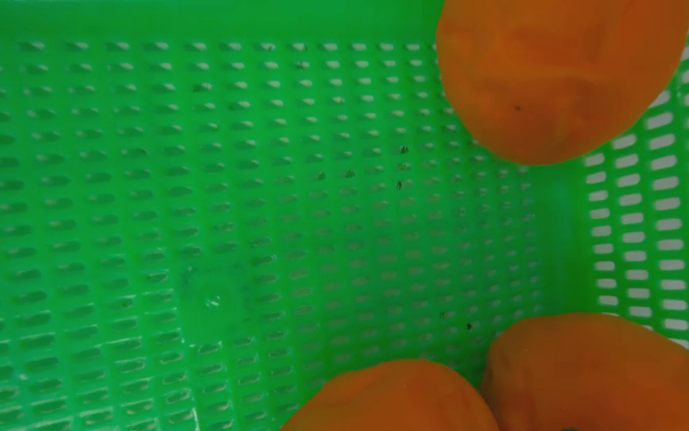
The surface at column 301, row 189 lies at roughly 13.8 centimetres from the camera.
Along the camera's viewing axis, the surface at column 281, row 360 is 13.2 centimetres out.
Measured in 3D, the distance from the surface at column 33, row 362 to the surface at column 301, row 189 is 10.3 centimetres.
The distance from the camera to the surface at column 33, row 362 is 11.6 centimetres.
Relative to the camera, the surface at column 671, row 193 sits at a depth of 12.9 centimetres.
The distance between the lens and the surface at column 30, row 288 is 11.8 centimetres.
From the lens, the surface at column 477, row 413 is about 9.6 centimetres away.
